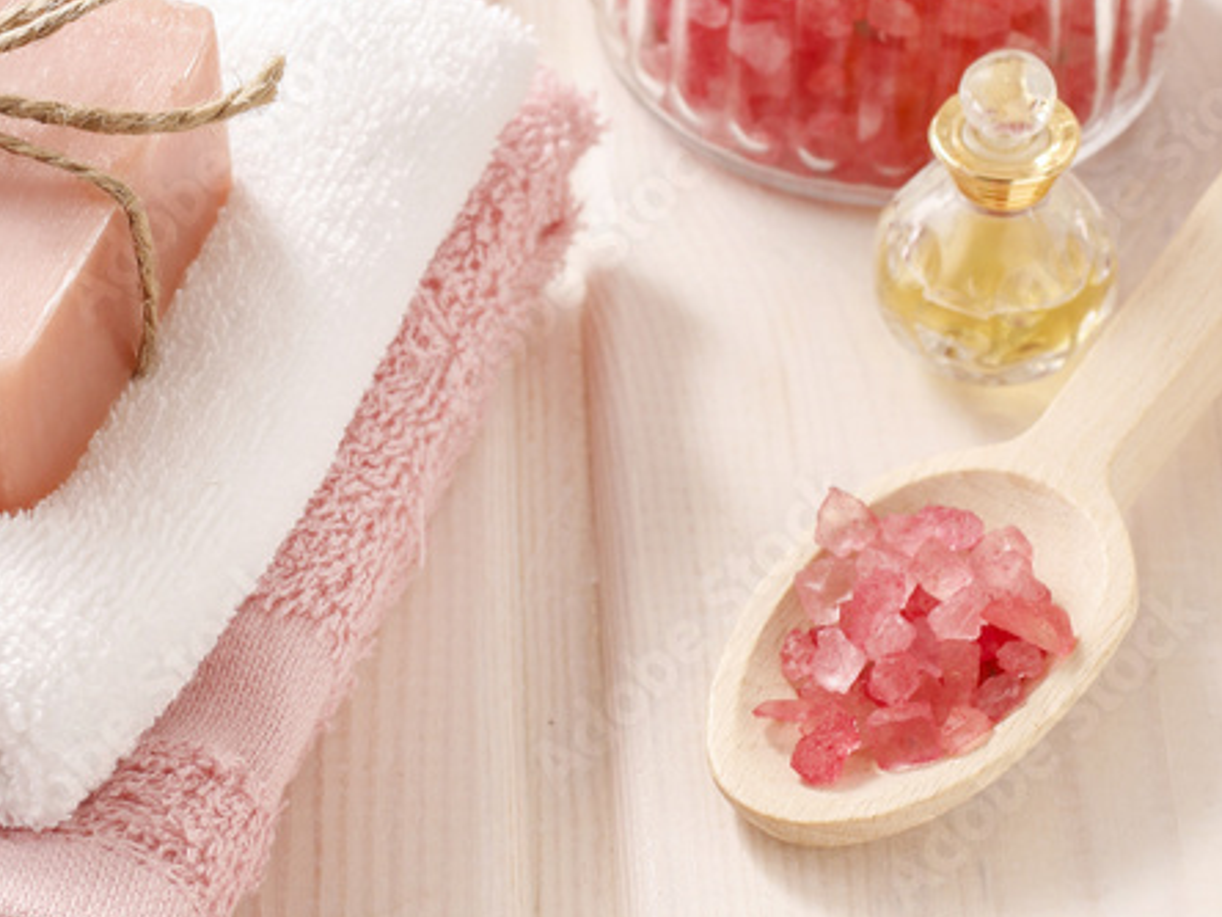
I'd like the distance from the camera to the small perfume bottle at x=997, y=232. Give it in inches. Return JSON.
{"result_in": 23.0}
please estimate depth for the spot at pixel x=1044, y=571
Give it in inches. Return JSON.
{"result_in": 22.1}
Next, the distance between the small perfume bottle at x=997, y=232 and the spot at pixel x=521, y=505. Give it in inches. Return JSON.
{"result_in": 2.7}
i need the depth for the spot at pixel x=1179, y=560
Give it in inches. Return JSON.
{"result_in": 22.6}
What distance is there between the spot at pixel x=1179, y=560 and the spot at pixel x=1044, y=571? Give it in inches. Return JSON.
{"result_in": 0.9}
What is the distance between the camera and the spot at pixel x=191, y=731? Give it in inches. Return JSON.
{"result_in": 20.8}
